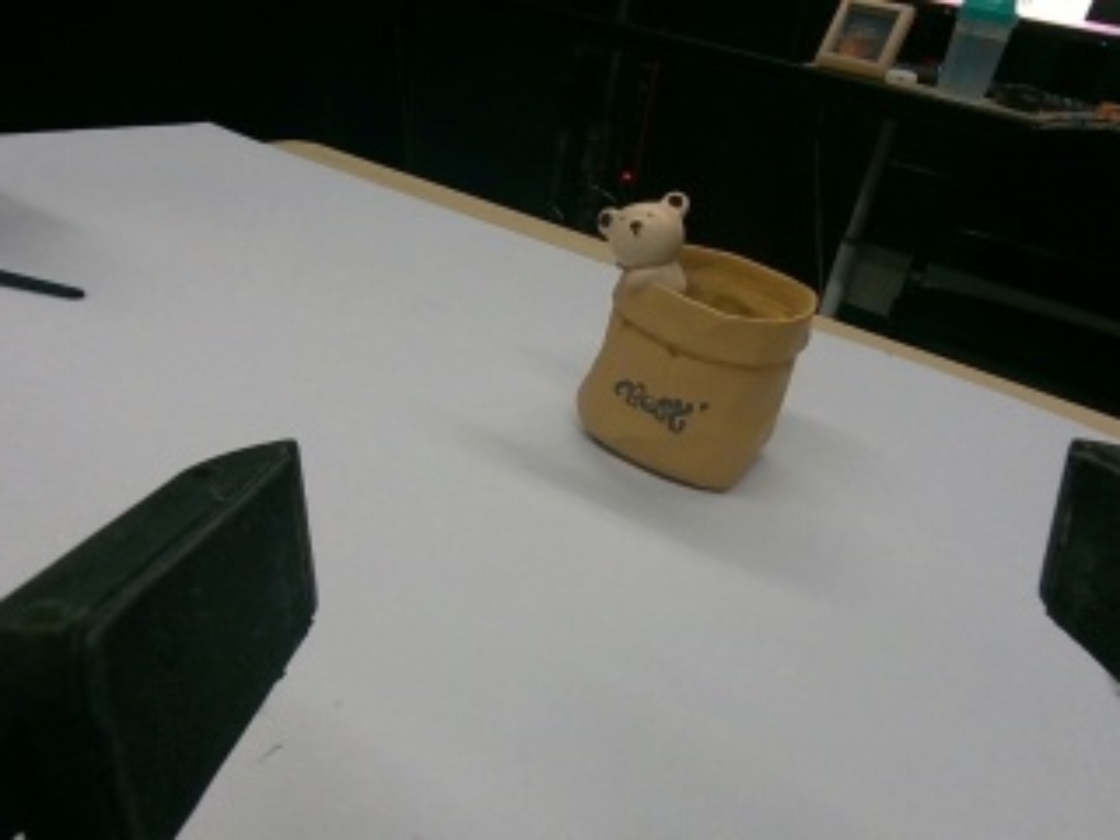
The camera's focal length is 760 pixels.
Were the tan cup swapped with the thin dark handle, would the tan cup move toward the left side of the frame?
yes
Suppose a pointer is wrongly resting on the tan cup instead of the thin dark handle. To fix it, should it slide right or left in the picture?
left
